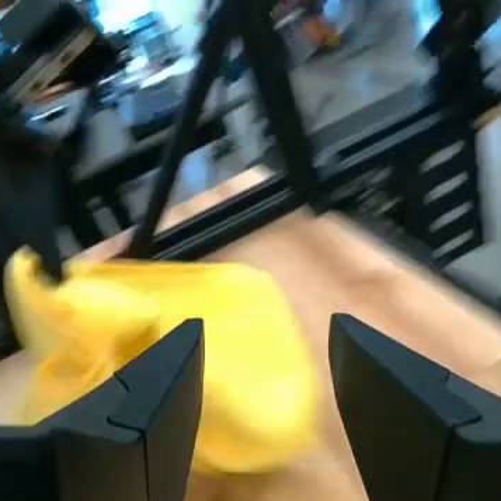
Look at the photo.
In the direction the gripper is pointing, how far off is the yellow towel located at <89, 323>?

0.083 metres

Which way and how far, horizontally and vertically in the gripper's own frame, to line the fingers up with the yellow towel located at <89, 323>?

0.073 metres to the left, 0.041 metres down

